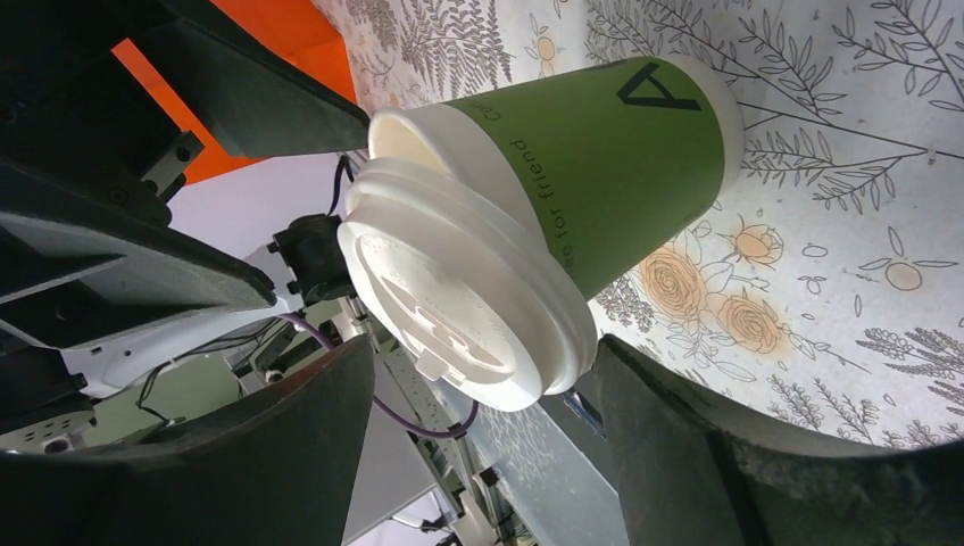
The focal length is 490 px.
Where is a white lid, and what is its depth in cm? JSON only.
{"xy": [463, 284], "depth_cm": 11.4}
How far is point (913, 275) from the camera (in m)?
0.143
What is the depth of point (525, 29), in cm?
24.5
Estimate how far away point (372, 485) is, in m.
2.592
